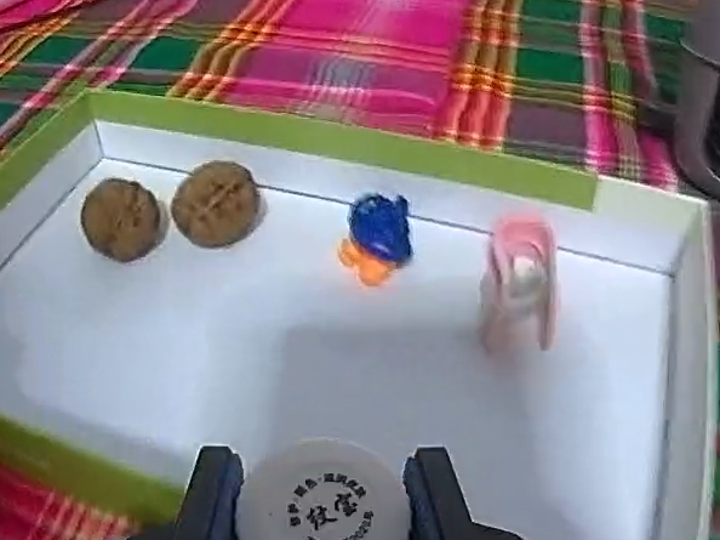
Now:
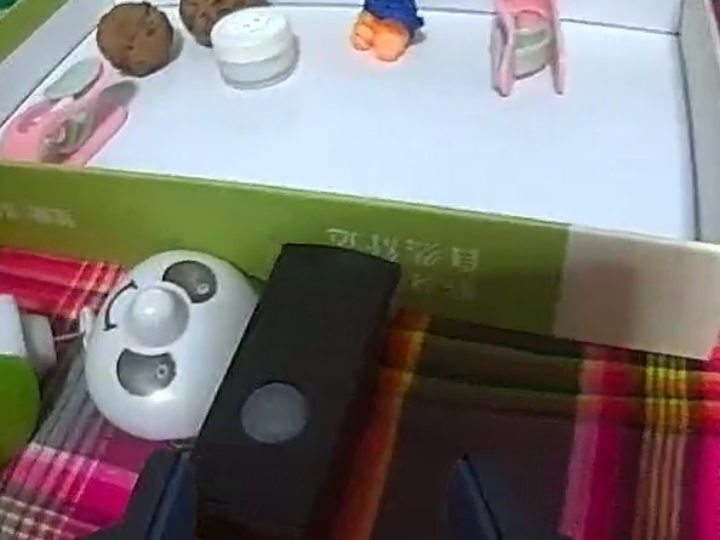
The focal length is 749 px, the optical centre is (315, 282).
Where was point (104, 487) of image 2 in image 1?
out of view
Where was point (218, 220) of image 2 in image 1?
hidden
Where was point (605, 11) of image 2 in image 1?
[604, 245]
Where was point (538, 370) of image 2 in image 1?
out of view
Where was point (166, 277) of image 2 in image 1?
out of view
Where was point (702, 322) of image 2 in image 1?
out of view
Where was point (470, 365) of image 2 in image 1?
out of view
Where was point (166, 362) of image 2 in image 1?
out of view
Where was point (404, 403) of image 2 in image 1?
out of view
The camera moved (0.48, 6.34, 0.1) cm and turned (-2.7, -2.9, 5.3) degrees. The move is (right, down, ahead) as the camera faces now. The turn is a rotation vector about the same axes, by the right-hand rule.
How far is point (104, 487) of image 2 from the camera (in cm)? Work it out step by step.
In image 1: out of view, so can't triangulate
Depth: about 15.5 cm
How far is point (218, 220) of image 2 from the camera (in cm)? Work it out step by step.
In image 1: hidden, so can't triangulate
Depth: about 17.0 cm
